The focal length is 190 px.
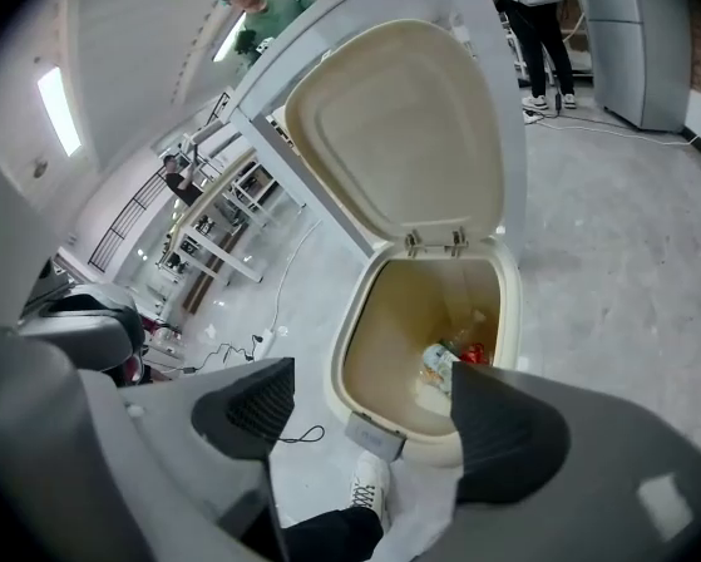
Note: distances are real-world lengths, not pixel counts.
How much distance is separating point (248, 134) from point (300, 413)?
92.3 cm

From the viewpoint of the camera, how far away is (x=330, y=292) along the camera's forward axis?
3.105 feet

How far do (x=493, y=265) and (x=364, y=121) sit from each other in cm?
21.2

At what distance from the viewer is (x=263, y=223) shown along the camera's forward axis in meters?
2.530

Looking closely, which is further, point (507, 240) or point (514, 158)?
point (507, 240)

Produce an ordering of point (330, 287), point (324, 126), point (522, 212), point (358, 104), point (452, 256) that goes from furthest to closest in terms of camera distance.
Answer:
point (330, 287), point (522, 212), point (452, 256), point (324, 126), point (358, 104)

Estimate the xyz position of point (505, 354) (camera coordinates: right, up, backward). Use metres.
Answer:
(0.148, -0.074, -0.144)

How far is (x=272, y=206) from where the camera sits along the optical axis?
2844mm

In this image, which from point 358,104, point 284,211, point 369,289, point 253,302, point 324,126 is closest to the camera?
point 358,104

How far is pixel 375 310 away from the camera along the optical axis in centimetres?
29.3

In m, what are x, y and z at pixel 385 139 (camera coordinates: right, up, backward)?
(0.028, 0.124, -0.141)

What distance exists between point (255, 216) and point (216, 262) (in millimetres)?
1036

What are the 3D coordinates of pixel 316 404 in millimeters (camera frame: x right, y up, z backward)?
(-137, -474, -668)

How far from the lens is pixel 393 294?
307 millimetres

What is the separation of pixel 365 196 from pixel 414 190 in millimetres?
59

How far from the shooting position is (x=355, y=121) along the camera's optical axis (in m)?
0.134

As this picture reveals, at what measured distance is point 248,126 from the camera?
0.327 meters

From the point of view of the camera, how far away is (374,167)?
172 millimetres

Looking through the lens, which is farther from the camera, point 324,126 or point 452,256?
point 452,256

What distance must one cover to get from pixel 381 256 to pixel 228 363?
1.414 meters

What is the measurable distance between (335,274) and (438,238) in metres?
0.799

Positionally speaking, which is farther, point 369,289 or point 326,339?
point 326,339

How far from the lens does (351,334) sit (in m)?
0.261
